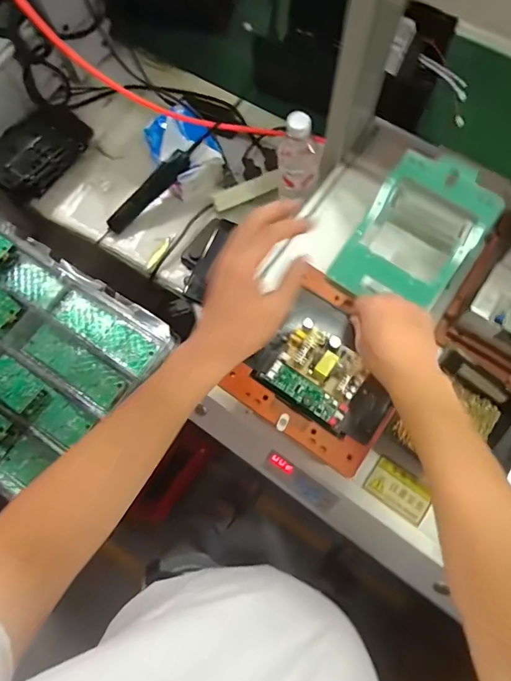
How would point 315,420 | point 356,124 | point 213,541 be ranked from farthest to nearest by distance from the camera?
point 213,541
point 356,124
point 315,420

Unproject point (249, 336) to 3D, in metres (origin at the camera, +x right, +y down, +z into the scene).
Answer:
(-0.005, -0.004, 0.398)

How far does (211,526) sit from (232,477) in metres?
0.165

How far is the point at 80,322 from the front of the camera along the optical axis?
2.678 feet

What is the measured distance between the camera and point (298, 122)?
2.086 feet

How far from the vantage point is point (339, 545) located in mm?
1293

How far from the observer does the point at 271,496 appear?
139.9cm

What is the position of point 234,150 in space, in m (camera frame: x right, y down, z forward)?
(-0.043, -0.385, 0.890)

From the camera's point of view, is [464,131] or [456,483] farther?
[464,131]

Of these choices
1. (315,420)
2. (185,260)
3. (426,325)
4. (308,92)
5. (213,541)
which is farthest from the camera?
(213,541)

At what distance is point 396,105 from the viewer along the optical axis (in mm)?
875

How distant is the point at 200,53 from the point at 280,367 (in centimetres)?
86.1

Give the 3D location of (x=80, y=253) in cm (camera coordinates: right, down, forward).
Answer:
(-44.0, -21.8, 110.8)

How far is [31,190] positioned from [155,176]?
28.9 cm

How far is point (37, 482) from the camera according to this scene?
38.7cm

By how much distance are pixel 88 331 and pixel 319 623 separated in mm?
613

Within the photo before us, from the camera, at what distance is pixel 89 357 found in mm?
786

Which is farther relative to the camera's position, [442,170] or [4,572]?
[442,170]

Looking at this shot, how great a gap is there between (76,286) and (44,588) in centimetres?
57.5

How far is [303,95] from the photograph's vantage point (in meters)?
1.073

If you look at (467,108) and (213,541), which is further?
(213,541)

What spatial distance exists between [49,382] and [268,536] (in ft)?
2.952

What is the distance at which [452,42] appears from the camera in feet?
2.762
